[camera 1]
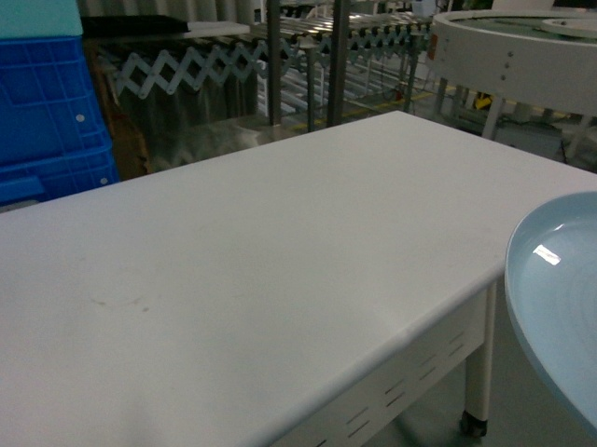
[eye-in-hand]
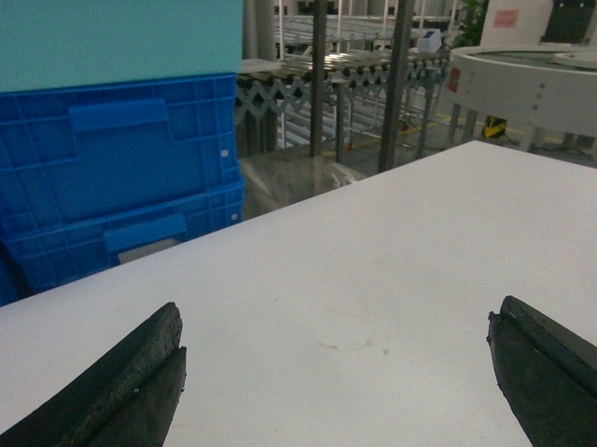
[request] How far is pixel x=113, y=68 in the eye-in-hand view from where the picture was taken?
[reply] 41.2 cm.
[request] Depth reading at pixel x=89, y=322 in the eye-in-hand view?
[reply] 38.7 cm.
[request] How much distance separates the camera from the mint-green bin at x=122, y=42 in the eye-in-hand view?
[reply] 40.6 cm.
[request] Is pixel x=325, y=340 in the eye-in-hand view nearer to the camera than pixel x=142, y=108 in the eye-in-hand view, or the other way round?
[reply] Pixel x=325, y=340 in the eye-in-hand view.
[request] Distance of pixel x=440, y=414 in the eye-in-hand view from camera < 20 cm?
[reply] No.
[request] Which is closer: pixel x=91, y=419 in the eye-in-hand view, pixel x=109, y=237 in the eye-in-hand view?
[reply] Pixel x=91, y=419 in the eye-in-hand view.
